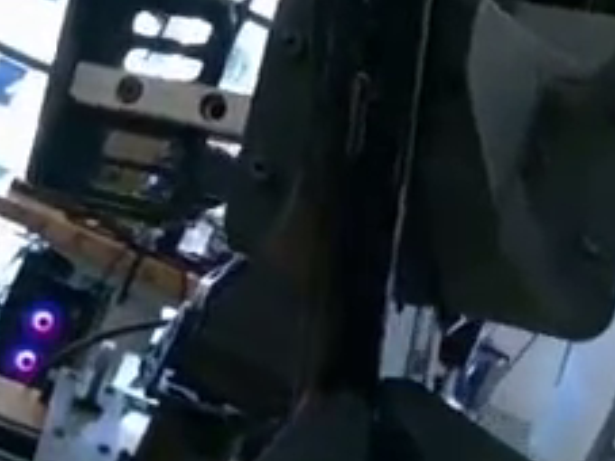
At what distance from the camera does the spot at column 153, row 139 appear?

20.8 centimeters

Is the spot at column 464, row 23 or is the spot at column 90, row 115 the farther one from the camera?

the spot at column 90, row 115

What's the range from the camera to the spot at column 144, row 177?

20.7 centimeters

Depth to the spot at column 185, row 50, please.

21.3 centimeters

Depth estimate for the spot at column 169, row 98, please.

20.5 centimeters

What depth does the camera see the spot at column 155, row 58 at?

21.5 centimeters

